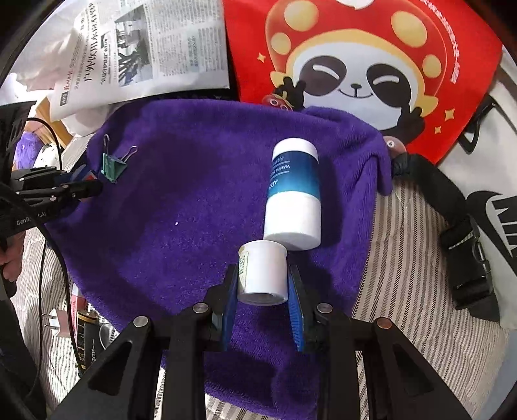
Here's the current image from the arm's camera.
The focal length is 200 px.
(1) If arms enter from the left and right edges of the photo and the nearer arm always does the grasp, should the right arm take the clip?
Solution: no
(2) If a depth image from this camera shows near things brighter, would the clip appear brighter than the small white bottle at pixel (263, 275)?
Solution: no
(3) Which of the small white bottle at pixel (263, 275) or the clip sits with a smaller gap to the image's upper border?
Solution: the clip
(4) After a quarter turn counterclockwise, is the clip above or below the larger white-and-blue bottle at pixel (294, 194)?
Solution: below
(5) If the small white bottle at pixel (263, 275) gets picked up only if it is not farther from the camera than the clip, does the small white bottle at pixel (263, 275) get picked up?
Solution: yes
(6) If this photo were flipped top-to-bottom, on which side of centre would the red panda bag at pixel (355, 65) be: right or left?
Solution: right
